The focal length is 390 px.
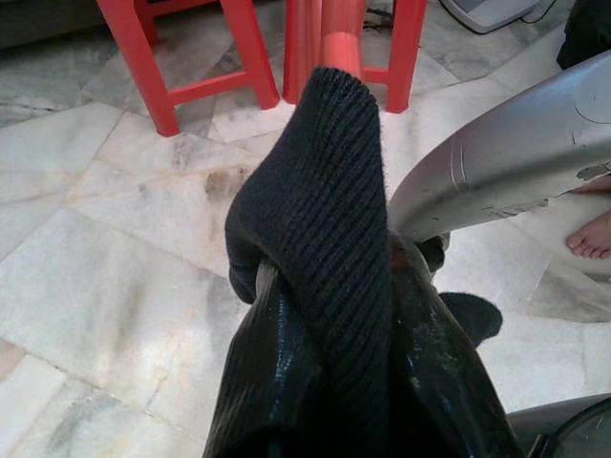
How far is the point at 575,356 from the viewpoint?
2.626ft

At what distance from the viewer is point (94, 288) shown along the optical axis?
876 millimetres

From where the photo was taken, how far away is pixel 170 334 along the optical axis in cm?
83.4

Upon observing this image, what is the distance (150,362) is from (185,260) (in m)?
0.230

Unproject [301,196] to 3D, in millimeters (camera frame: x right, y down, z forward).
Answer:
(-1, -5, 62)

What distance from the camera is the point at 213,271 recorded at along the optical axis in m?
0.880

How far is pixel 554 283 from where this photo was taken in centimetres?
85.6

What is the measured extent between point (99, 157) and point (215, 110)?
322 mm

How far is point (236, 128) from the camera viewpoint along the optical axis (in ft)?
3.316

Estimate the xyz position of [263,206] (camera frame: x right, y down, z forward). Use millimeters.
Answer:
(-9, -4, 71)

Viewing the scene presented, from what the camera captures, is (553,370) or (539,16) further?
(539,16)

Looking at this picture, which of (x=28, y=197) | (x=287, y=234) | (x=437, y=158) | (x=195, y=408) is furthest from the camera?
(x=28, y=197)

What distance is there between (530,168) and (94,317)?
888 millimetres

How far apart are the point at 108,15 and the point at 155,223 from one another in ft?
1.452

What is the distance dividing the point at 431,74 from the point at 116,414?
3.625ft

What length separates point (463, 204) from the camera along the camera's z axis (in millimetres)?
381

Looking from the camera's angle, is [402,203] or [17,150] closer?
[402,203]

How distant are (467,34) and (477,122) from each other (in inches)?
35.73

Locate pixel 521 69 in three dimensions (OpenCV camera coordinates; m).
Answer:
(0.572, -0.428, 1.038)

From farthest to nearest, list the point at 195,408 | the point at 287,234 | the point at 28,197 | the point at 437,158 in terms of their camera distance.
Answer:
the point at 28,197 → the point at 195,408 → the point at 437,158 → the point at 287,234

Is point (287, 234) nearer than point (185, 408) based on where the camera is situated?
Yes

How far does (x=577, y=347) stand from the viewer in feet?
2.644

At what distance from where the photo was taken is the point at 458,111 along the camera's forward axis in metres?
1.000
